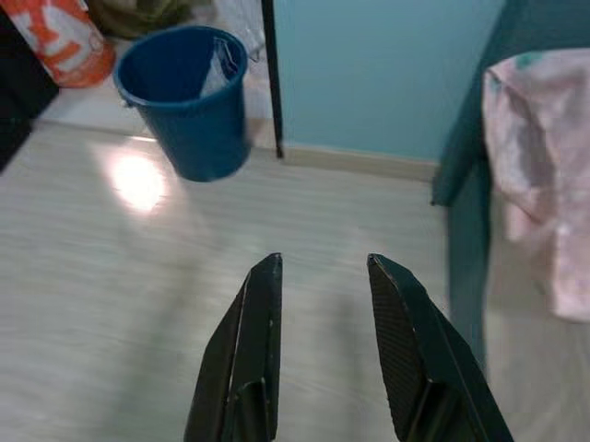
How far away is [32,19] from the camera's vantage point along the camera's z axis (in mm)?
998

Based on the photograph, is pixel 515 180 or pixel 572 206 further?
pixel 515 180

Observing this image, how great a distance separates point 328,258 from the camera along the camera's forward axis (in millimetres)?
832

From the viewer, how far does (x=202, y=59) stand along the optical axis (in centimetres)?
92.2

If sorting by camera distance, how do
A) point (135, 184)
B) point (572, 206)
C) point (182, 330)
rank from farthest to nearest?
1. point (135, 184)
2. point (182, 330)
3. point (572, 206)

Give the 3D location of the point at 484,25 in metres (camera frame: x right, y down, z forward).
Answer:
(0.310, -0.317, 0.620)

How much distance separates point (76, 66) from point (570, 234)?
129.9cm

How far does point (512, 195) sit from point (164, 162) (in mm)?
838

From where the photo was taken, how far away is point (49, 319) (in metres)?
0.791

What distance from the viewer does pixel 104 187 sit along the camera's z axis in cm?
96.4

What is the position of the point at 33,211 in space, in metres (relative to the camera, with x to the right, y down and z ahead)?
(-0.637, -0.018, 0.923)

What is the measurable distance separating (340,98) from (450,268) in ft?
1.394

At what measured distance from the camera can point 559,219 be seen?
35.6 cm

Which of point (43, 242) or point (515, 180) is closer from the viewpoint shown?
point (515, 180)

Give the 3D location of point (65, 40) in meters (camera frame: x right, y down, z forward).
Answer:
(-0.649, -0.504, 1.073)

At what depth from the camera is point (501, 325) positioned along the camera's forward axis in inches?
19.19

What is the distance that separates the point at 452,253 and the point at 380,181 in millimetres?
259

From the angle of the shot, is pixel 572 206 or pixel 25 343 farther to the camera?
pixel 25 343

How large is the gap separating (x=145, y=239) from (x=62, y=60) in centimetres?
65.7

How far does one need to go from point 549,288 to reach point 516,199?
0.462ft

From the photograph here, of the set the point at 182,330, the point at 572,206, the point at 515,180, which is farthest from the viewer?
the point at 182,330

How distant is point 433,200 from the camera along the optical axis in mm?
901

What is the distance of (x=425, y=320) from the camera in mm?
77
